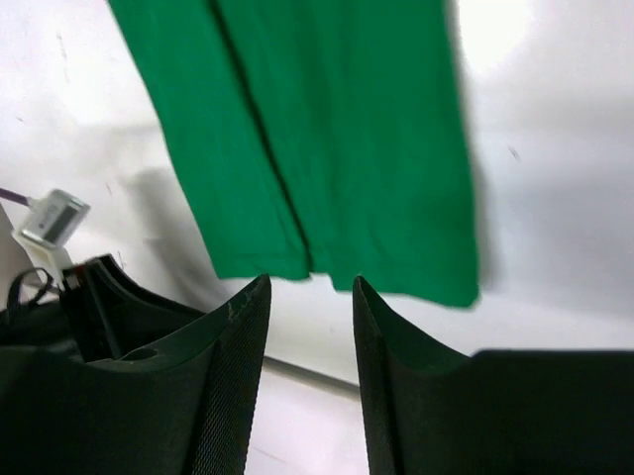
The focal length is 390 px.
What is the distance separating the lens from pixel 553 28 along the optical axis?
0.160m

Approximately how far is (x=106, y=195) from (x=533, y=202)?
388 mm

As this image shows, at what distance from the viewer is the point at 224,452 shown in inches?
3.42

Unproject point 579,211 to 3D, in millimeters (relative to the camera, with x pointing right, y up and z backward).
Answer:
(121, 11, -184)

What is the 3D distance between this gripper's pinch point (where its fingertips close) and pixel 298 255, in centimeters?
13.4

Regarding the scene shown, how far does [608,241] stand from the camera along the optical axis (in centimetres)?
18.4

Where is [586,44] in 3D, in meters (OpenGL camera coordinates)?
(0.107, 0.078, -0.157)

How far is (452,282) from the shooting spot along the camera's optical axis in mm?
229

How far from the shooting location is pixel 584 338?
0.686ft

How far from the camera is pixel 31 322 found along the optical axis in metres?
0.290

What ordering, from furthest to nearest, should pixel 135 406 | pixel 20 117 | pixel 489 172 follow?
pixel 20 117
pixel 489 172
pixel 135 406

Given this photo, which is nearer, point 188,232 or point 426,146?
point 426,146

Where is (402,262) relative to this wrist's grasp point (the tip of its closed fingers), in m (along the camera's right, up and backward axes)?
(0.053, 0.002, -0.093)

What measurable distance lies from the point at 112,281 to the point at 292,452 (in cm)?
26.7

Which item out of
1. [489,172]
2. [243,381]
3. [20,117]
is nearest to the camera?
[243,381]

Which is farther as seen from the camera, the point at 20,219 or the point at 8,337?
the point at 20,219

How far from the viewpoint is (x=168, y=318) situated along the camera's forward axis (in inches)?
12.44

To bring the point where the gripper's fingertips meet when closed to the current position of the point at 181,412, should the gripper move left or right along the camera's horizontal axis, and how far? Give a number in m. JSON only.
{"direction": "left", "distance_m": 0.017}

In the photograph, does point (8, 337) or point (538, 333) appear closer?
point (538, 333)

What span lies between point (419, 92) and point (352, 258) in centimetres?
11.2

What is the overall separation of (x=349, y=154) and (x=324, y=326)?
0.480ft

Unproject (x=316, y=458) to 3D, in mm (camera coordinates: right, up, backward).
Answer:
(-10, -231, -397)

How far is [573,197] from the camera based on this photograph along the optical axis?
0.183 meters

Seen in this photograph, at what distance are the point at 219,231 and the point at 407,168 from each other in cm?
17.0

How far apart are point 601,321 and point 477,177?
3.90 inches

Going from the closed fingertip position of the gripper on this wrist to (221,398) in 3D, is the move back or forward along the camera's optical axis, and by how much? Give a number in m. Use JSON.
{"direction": "back", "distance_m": 0.065}

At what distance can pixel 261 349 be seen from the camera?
0.131 m
